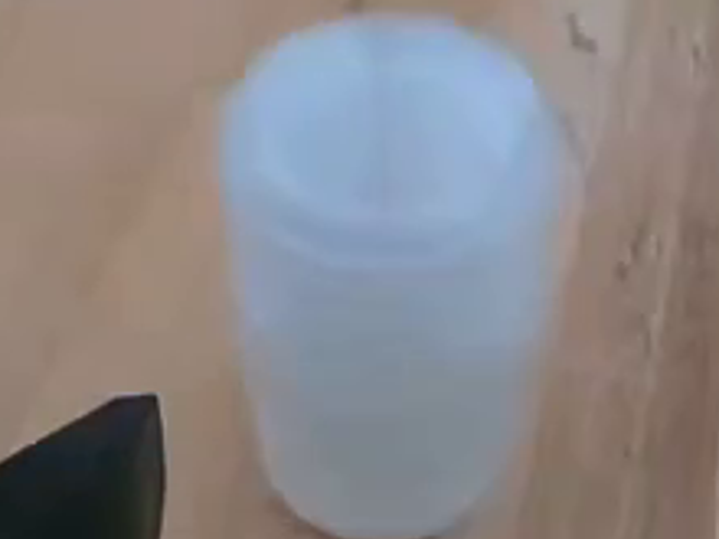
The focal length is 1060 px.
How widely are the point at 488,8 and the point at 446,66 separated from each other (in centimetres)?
10.9

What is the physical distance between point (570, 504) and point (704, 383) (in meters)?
0.028

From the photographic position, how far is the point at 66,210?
171 millimetres

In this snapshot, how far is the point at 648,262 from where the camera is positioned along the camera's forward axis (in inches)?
6.40

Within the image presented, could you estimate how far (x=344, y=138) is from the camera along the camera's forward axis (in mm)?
92

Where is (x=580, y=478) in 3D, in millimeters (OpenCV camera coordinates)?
(29, 28, 140)

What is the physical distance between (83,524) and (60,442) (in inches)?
0.45

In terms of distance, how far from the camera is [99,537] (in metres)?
0.086

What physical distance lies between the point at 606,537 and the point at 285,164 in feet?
0.237

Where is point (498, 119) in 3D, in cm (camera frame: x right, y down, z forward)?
(1.3, -1.4, 9.7)

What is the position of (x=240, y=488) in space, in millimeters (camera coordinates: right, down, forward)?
(-16, 29, 140)

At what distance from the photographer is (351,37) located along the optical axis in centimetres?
10.0

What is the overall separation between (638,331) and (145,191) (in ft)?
0.267

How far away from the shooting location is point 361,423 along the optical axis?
0.111 metres

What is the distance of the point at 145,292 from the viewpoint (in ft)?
0.526

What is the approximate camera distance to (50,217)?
0.170m

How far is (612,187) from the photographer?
17.2cm
